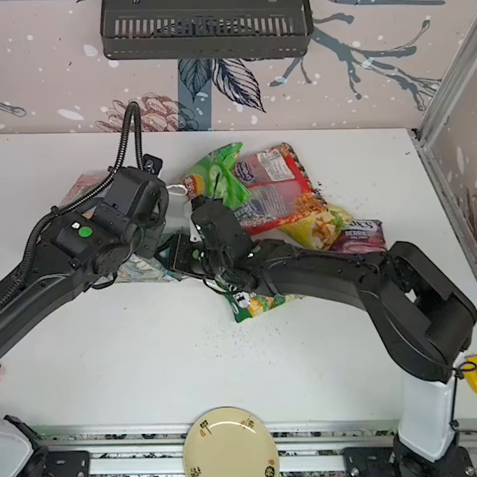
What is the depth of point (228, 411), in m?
0.80
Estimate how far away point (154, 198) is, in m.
0.61
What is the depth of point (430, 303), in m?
0.54
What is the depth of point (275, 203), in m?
1.02
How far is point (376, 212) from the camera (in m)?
1.08
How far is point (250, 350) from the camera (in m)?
0.88
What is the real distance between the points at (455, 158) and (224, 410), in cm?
81.0
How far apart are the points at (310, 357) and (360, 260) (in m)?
0.39
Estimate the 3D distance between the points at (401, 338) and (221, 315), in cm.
45.9
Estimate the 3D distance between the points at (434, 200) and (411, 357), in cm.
70.9
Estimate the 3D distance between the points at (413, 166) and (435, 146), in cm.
14.5
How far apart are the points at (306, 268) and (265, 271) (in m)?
0.07
